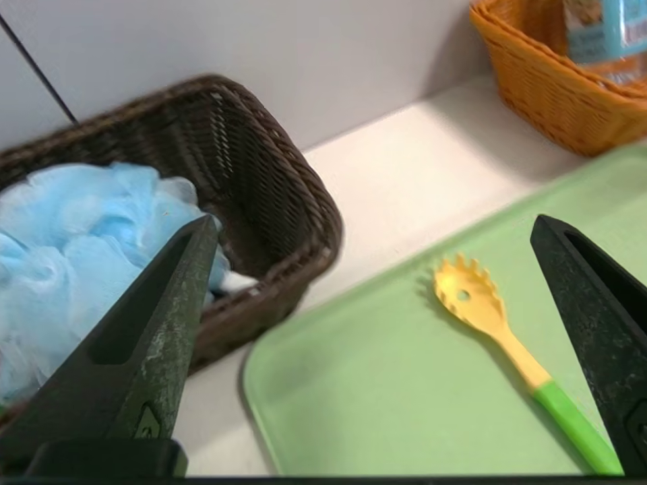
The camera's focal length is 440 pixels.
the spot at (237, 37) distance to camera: 12.3 inches
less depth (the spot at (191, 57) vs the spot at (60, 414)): the spot at (60, 414)
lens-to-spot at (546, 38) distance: 16.1 inches
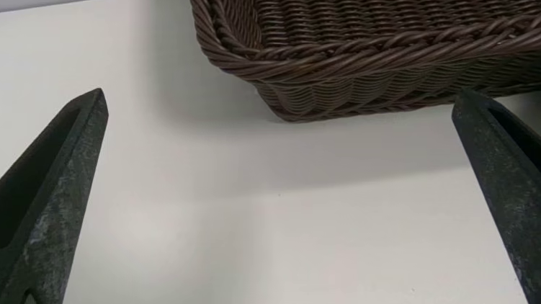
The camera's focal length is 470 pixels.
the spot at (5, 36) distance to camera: 14.9 inches
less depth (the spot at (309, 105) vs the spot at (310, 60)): the spot at (310, 60)
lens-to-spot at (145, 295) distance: 10.4 inches
